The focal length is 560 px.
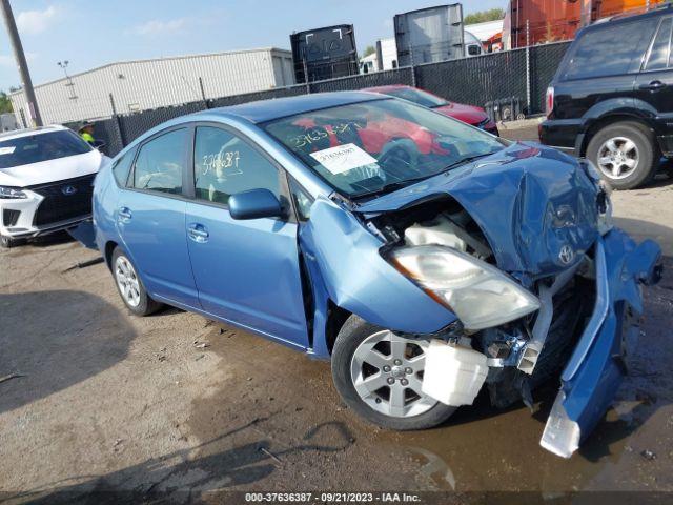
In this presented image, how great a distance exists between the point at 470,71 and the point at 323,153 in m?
12.6

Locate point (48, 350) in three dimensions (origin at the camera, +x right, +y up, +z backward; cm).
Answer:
(-244, -83, -479)

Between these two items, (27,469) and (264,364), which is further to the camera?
(264,364)

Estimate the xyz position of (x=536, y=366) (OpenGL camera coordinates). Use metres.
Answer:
(0.95, -0.54, -2.68)

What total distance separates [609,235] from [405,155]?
1.25m

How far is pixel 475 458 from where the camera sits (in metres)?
2.71

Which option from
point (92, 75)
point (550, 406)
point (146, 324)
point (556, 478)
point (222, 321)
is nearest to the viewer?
point (556, 478)

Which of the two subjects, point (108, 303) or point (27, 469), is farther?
point (108, 303)

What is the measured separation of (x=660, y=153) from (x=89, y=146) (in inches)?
339

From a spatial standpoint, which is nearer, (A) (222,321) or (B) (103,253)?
(A) (222,321)

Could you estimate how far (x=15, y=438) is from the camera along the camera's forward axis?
353 centimetres

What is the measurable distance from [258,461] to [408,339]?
3.38 ft

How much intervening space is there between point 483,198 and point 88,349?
3.59m

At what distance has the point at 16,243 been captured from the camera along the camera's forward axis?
29.8ft

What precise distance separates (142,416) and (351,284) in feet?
6.00

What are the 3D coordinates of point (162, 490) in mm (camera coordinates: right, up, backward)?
(-877, -1201, -2844)

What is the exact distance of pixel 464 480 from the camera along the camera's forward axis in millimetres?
2592

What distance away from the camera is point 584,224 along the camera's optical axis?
289 cm

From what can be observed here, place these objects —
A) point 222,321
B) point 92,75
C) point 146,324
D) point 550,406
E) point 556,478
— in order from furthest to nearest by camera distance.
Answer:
point 92,75 > point 146,324 > point 222,321 > point 550,406 > point 556,478

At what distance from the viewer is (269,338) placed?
3.53 meters

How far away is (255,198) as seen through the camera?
304cm

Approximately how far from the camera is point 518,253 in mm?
2500

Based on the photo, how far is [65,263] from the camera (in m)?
7.56
